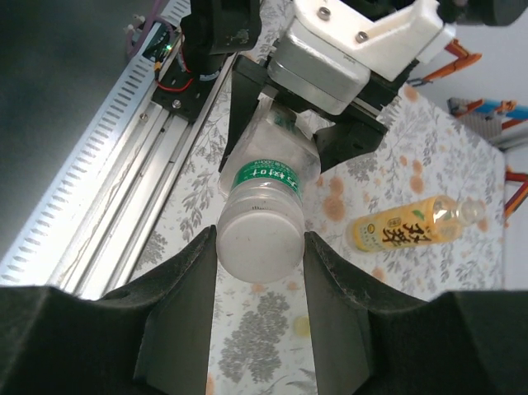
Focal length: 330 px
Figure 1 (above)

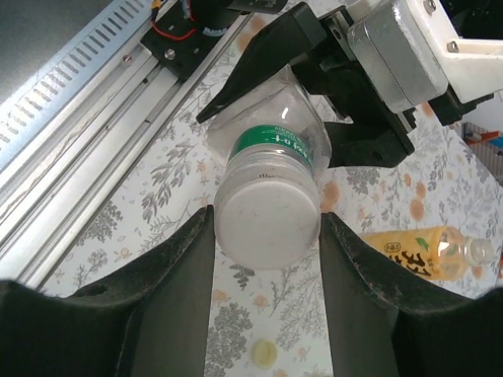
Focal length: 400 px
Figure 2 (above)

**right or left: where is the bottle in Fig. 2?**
Right.

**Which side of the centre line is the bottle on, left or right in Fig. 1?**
Right.

